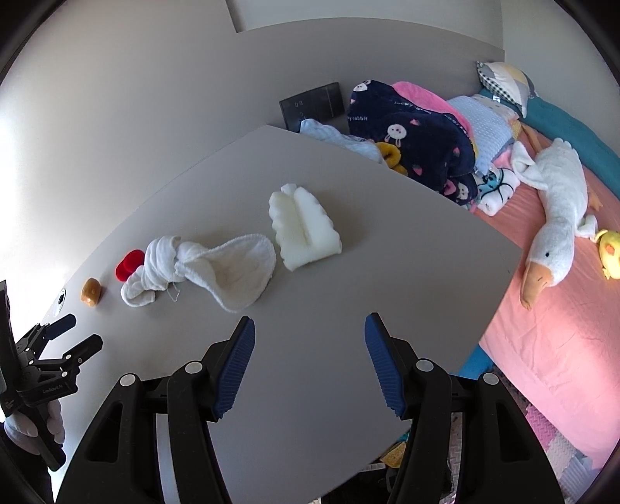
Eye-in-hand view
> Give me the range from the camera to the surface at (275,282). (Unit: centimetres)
20.9
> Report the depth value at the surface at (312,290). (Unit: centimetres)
19.9
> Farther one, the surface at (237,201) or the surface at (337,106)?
surface at (337,106)
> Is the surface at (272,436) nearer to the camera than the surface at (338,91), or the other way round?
surface at (272,436)
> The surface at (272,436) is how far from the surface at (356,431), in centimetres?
5.9
